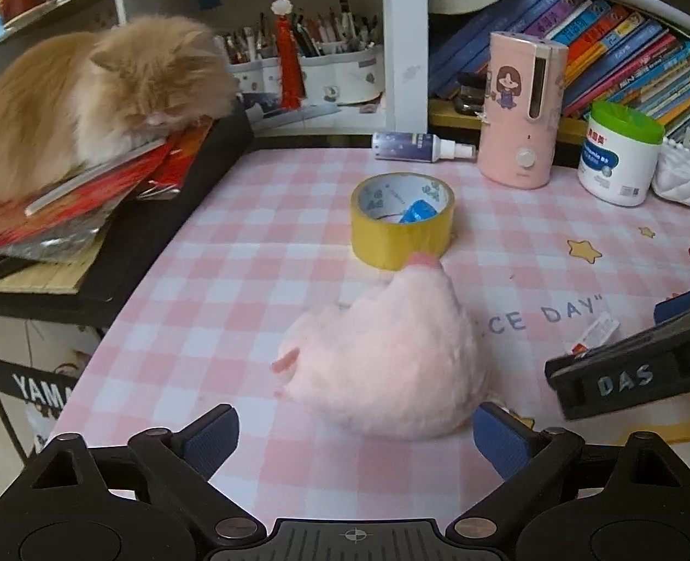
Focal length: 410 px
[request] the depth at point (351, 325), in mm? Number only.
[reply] 187
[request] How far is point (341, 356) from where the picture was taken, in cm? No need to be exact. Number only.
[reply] 18
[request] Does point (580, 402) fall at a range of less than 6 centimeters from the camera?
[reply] no
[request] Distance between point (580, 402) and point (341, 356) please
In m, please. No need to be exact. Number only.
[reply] 0.11
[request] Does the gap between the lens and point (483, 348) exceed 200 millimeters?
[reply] yes
